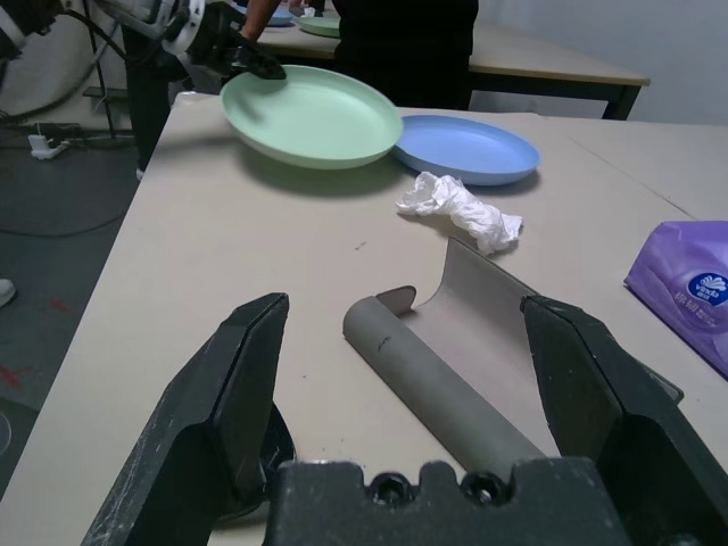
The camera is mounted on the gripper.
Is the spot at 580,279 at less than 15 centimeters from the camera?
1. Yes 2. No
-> 2
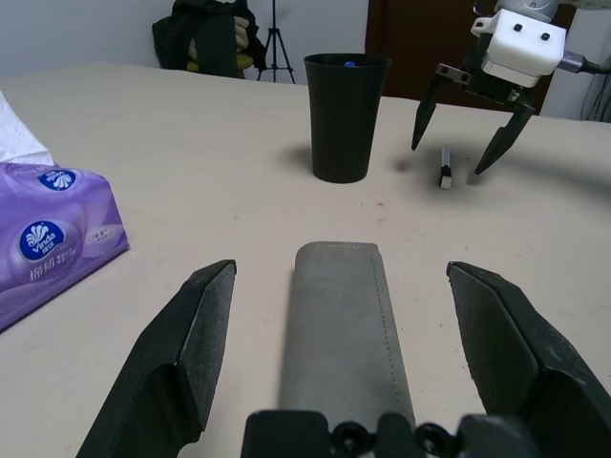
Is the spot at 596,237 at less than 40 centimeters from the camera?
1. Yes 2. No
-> 1
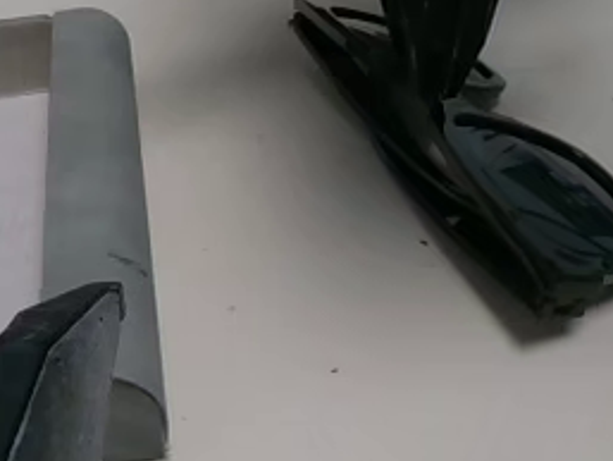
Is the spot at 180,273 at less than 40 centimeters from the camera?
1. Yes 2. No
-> 1
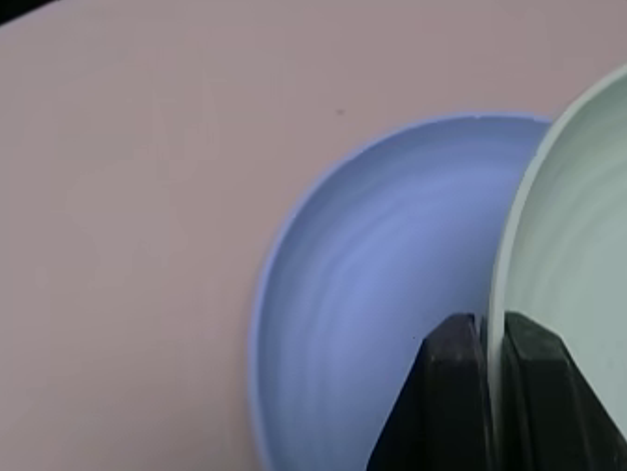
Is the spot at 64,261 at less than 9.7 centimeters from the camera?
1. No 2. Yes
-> 1
